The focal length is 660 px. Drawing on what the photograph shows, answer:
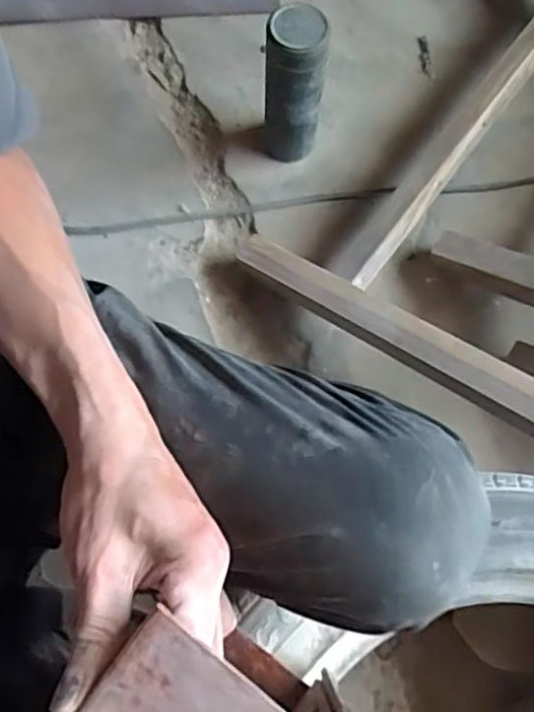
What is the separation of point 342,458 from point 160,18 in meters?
0.833

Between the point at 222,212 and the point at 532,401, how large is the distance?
0.449m

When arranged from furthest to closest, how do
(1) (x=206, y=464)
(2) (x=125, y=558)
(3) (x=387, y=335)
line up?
1. (3) (x=387, y=335)
2. (1) (x=206, y=464)
3. (2) (x=125, y=558)

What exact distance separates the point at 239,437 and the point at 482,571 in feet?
1.020

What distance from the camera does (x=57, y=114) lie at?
2.877ft

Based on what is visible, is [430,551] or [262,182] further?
[262,182]

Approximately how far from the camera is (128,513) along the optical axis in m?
0.306

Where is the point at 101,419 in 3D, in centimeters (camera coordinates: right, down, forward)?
(-8.0, 3.0, 32.4)

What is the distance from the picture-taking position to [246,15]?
92.7 cm

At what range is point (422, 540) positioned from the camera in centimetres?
31.7

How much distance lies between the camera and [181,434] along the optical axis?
359 mm

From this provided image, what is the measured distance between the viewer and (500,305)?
0.837m

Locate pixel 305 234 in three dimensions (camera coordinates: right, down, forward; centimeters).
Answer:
(5.0, -15.6, 84.4)

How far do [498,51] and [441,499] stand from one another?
0.826 m

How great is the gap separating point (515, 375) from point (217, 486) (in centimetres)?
41.1

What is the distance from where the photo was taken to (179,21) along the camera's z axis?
93.4 centimetres

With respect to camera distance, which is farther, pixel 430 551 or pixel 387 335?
pixel 387 335

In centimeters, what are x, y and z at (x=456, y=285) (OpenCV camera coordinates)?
(23.6, -8.9, 82.1)

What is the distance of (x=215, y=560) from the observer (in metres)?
0.305

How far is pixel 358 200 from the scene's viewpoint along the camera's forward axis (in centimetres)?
85.4

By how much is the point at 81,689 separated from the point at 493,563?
14.80 inches

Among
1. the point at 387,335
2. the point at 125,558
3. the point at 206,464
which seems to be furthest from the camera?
the point at 387,335
